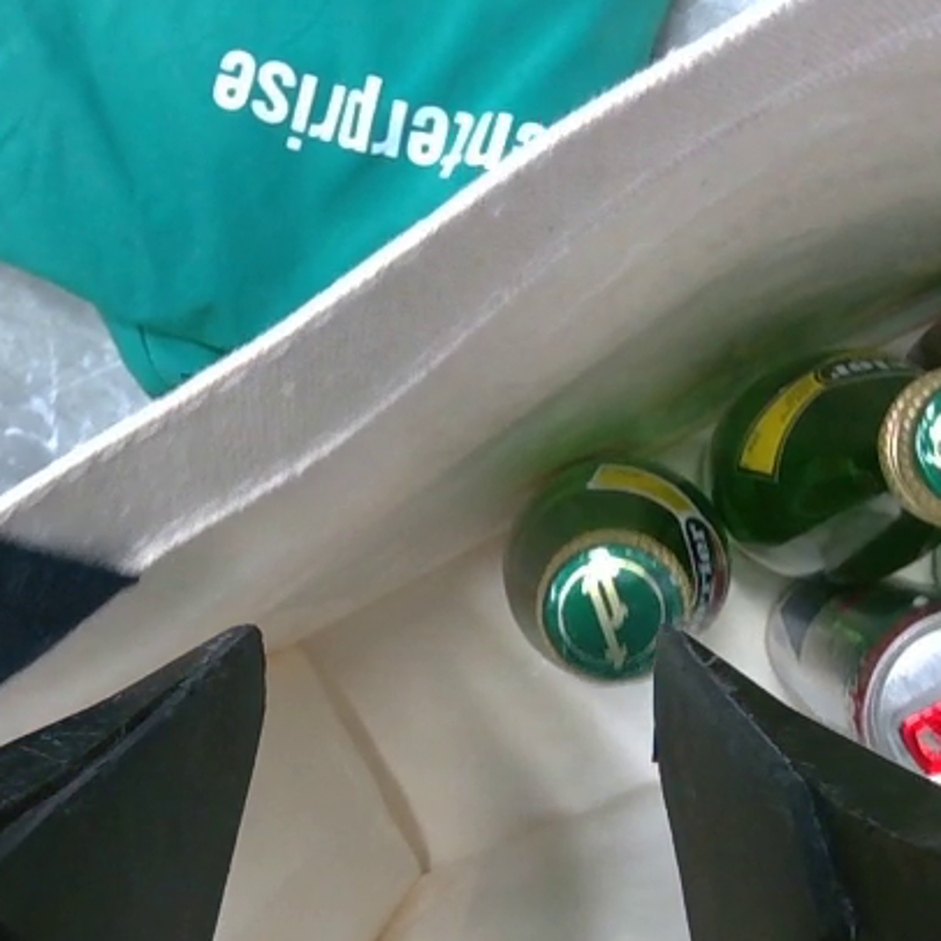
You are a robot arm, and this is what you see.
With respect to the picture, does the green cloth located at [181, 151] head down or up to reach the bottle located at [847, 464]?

down

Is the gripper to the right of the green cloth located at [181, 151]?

yep

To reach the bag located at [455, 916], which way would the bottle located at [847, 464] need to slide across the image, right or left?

left

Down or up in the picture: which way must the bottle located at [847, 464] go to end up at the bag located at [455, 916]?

down

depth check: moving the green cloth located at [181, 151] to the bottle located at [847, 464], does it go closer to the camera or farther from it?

closer

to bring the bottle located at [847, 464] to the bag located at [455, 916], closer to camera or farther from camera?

farther

